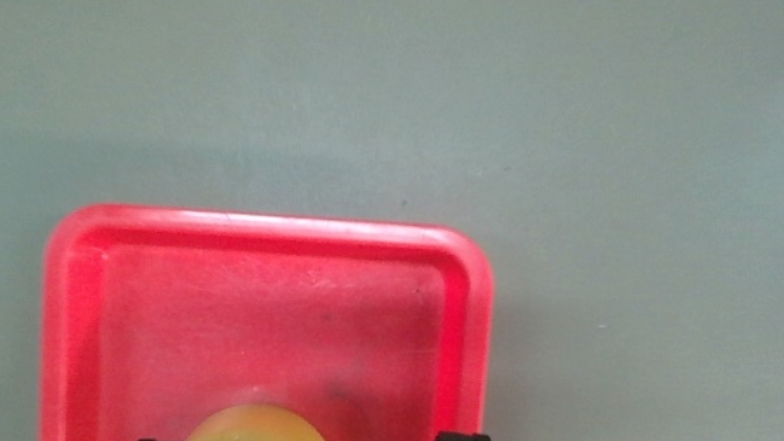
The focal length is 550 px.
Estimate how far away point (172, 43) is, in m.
0.341
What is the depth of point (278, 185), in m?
0.348
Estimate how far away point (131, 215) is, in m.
0.325
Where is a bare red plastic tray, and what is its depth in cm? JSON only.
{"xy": [184, 315], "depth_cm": 35.3}
